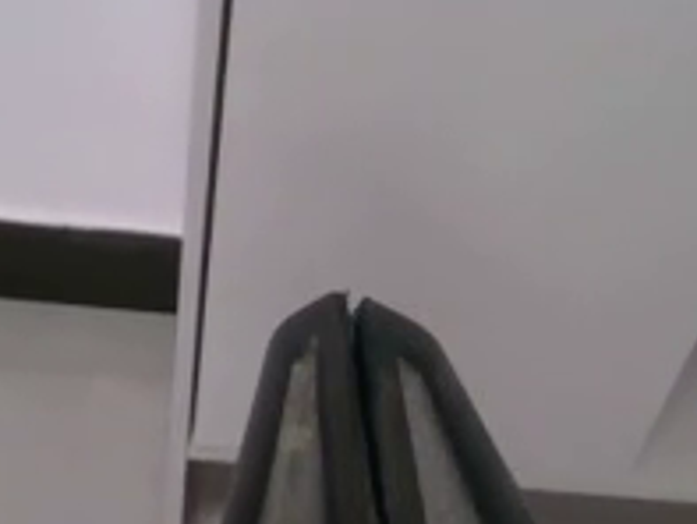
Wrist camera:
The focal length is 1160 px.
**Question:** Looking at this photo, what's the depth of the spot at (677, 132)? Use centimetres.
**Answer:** about 43.6 centimetres

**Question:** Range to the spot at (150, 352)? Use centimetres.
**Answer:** about 73.5 centimetres

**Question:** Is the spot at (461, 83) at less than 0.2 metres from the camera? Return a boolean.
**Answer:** false

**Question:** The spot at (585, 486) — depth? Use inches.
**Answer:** about 22.2 inches

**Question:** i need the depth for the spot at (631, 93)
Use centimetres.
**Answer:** about 42.5 centimetres

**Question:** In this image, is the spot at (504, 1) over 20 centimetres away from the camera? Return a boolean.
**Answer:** true

